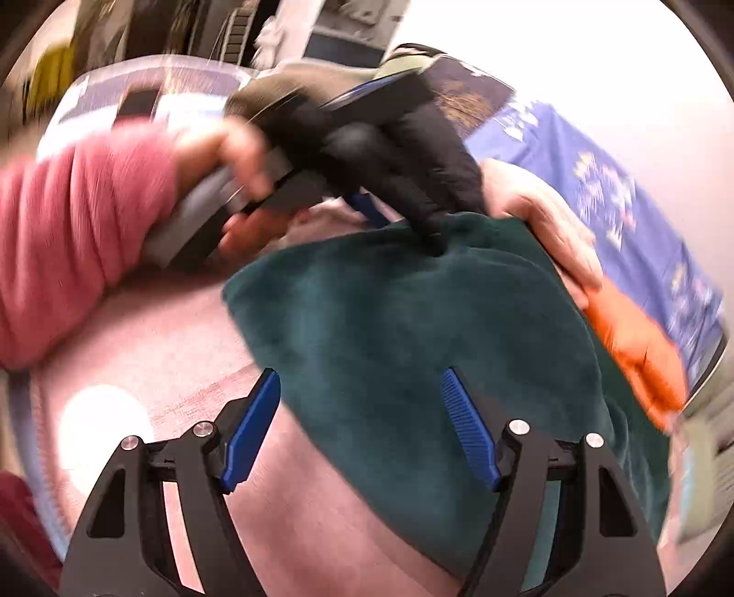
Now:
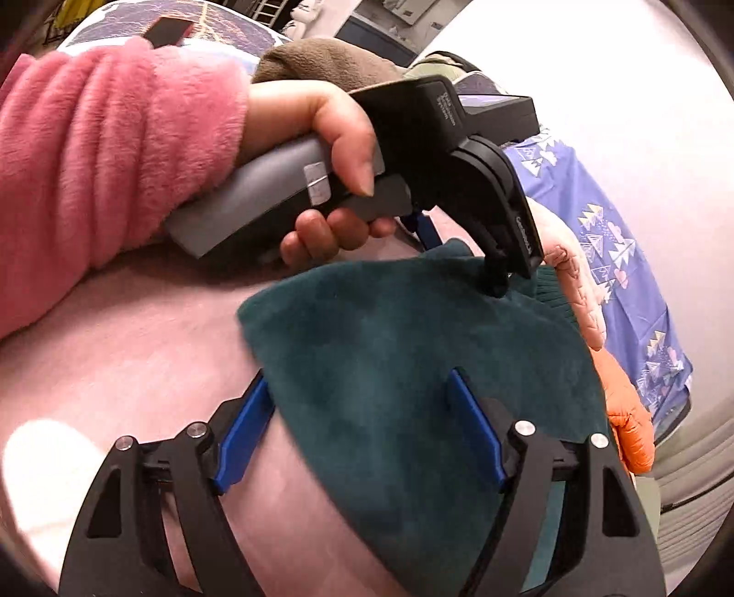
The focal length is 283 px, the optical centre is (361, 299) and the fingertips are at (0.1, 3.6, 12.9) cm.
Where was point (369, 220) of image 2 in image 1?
[290, 212]
